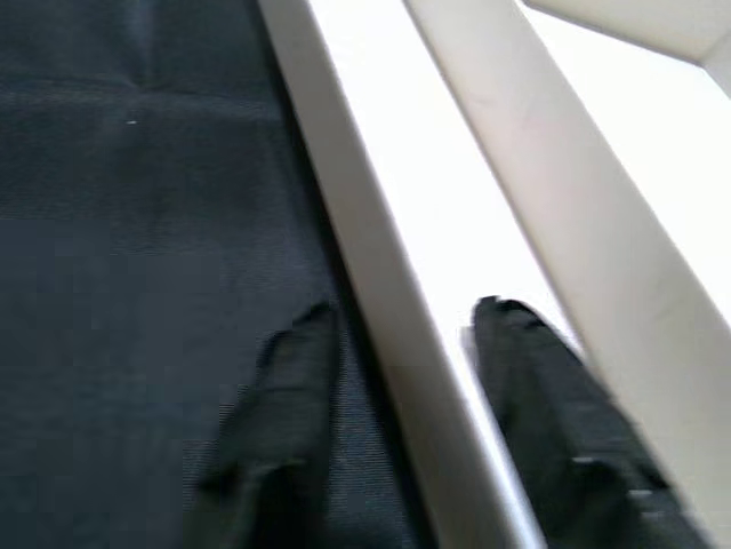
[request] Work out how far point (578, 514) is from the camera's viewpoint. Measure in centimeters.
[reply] Estimated at 6.2 centimeters.
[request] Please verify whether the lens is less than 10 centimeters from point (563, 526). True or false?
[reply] true
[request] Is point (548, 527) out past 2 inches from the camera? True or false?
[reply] true
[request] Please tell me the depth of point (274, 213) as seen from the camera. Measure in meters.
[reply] Its depth is about 0.131 meters.
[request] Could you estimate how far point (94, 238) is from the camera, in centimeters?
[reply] It's 11.0 centimeters away.
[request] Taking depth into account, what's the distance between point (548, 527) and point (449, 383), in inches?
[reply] I get 1.0 inches.
